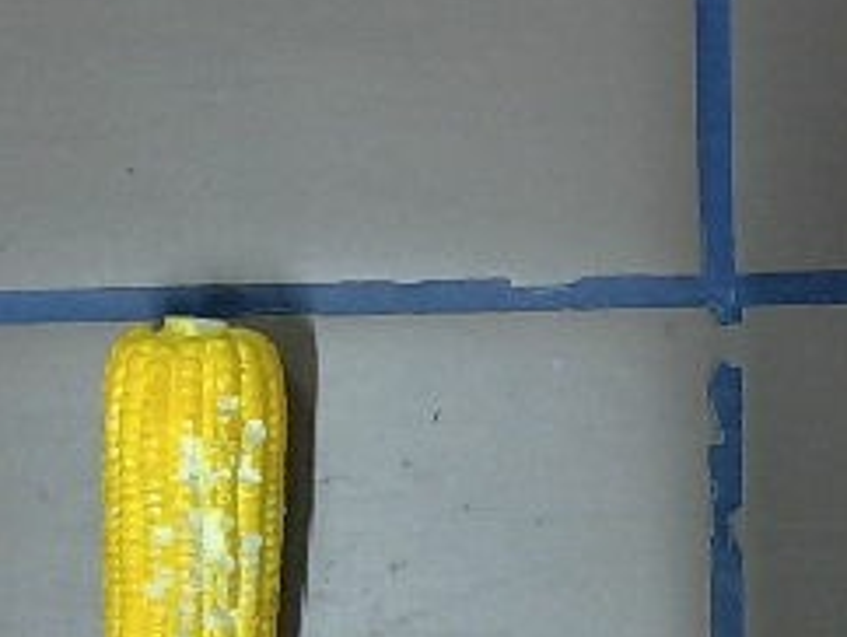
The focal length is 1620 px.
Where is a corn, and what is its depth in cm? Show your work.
Position in the image: (190, 393)
Edges: (106, 623), (274, 623)
Apparent size = 274 - 106 = 168 px
True size ~ 4.7 cm
Distance from the camera = focal length * true size / apparent size = 1620 * 4.7 / 168 = 45.3 cm
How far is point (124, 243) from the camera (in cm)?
48.5
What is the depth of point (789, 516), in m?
0.492
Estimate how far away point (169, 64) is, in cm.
47.6
